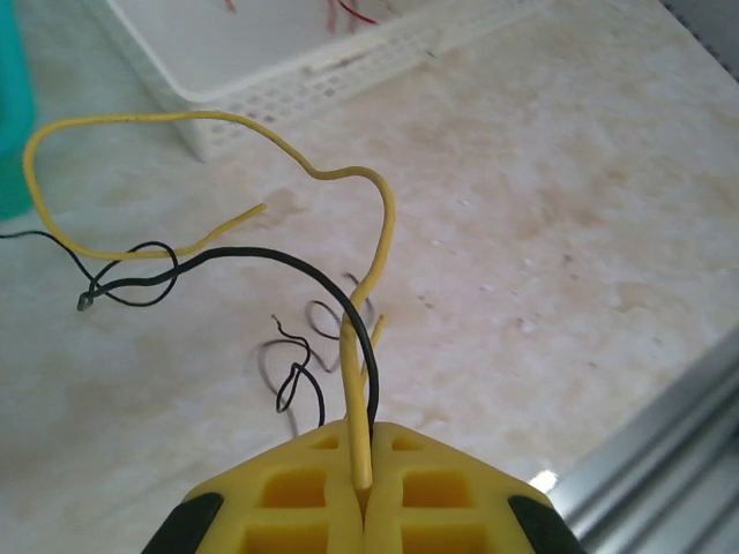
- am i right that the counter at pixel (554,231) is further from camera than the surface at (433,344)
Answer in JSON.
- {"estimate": true}
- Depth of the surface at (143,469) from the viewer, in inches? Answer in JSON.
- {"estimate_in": 10.5}
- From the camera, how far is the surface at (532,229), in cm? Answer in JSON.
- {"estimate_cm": 39.6}
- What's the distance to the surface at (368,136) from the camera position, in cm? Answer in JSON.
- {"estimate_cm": 39.5}
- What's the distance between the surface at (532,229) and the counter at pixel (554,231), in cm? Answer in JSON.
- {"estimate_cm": 2.1}
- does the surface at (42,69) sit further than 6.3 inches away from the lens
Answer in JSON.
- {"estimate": true}
